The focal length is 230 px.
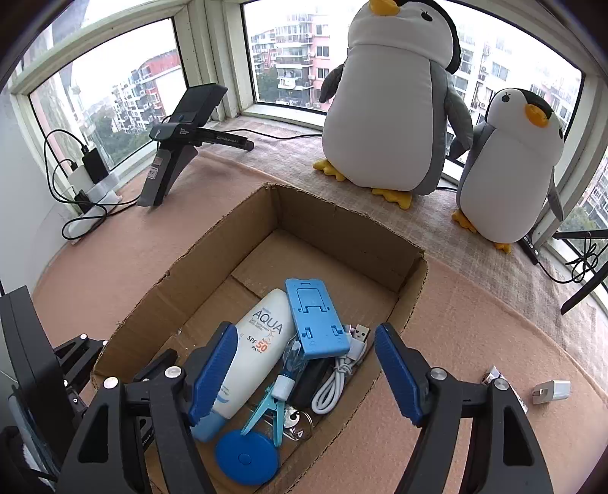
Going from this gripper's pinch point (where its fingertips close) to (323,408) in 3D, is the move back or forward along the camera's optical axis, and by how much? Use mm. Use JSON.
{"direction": "forward", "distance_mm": 20}

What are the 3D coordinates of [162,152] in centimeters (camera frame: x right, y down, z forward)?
(-21.6, -16.8, 27.7)

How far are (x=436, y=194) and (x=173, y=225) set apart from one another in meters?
0.384

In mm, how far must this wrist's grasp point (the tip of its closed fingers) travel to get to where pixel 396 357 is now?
58

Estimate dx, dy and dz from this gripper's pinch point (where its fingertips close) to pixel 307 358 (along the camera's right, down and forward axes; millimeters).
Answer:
(1, 30, 28)

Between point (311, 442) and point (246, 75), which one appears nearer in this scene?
point (311, 442)

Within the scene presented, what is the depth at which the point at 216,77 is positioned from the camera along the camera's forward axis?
390 millimetres

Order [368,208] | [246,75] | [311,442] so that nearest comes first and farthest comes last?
[311,442] → [368,208] → [246,75]

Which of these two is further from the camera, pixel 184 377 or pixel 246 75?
pixel 246 75

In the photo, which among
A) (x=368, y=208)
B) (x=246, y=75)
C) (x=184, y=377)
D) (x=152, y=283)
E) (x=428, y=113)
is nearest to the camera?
(x=184, y=377)

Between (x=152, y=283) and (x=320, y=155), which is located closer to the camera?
(x=152, y=283)

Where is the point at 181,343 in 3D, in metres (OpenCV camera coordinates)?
(-0.119, 0.077, 0.194)

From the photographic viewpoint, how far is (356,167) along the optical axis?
28.3cm

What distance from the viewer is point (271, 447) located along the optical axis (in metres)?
0.131

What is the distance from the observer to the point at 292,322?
183mm

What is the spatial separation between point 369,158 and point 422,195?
4.05 inches

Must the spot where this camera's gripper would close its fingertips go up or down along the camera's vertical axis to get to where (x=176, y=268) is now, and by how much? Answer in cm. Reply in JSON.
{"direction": "up", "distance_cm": 3.3}

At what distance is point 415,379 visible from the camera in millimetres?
68

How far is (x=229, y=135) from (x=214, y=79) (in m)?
0.272

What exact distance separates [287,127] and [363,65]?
267 mm

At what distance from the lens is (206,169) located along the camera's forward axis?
0.355 meters

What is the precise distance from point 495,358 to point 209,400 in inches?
10.13

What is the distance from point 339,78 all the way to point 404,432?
15.93 inches

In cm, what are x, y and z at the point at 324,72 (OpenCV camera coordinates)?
(3.7, -36.7, 33.7)

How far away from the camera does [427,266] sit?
157mm

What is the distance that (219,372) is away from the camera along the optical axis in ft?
0.277

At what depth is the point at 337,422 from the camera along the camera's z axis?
118 mm
